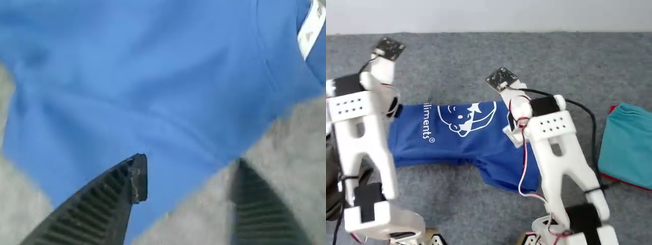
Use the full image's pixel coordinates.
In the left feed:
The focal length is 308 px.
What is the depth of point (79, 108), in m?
0.21
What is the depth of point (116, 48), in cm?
20.1
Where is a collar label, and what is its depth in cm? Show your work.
Pixel: (311, 26)
Edge pixels: (302, 56), (319, 2)
Size in pixels = sqrt((319 - 302)^2 + (56 - 2)^2) = 57 px
Actual size ≈ 3.6 cm
Depth = focal length * actual size / size in pixels = 308 * 3.6 / 57 = 19.5 cm
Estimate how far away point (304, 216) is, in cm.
24.2
